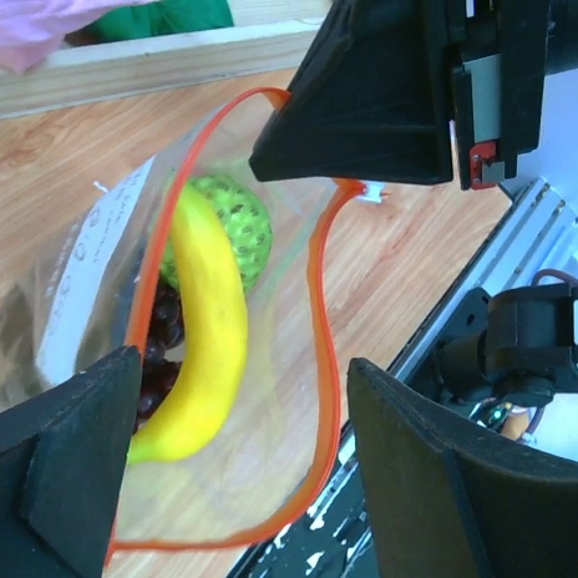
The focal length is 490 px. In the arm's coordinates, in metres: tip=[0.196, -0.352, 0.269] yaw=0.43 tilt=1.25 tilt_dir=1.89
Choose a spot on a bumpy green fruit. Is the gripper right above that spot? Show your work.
Bumpy green fruit: at (241, 211)
Where the gripper would land: (170, 415)
Gap right in the picture: about 0.025 m
Gap up in the picture: about 0.109 m
Picture right, in the arm's axes = (cos(yaw), sin(yaw)) = (cos(0.43), sin(0.43)) = (0.909, 0.417)
Picture up, in the arm's axes = (-sin(yaw), cos(yaw)) = (-0.417, 0.909)
Move = gap right * picture right + gap up * picture up = 0.025 * (0.909, 0.417) + 0.109 * (-0.417, 0.909) = (-0.023, 0.110) m
Target = tip + move = (0.196, -0.352) + (-0.023, 0.110) = (0.173, -0.242) m
Distance to move = sqrt((-0.023)^2 + 0.110^2) = 0.112 m
Lined up (within 0.02 m)? 0.112 >= 0.02, so no
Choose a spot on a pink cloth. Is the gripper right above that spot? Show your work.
Pink cloth: at (10, 34)
Where the gripper would land: (170, 415)
Gap right in the picture: about -0.103 m
Gap up in the picture: about 0.167 m
Picture right, in the arm's axes = (cos(yaw), sin(yaw)) = (cos(0.43), sin(0.43)) = (0.909, 0.417)
Picture up, in the arm's axes = (-sin(yaw), cos(yaw)) = (-0.417, 0.909)
Move = gap right * picture right + gap up * picture up = -0.103 * (0.909, 0.417) + 0.167 * (-0.417, 0.909) = (-0.163, 0.109) m
Target = tip + move = (0.196, -0.352) + (-0.163, 0.109) = (0.033, -0.243) m
Distance to move = sqrt((-0.163)^2 + 0.109^2) = 0.196 m
Lined up (within 0.02 m)? 0.196 >= 0.02, so no
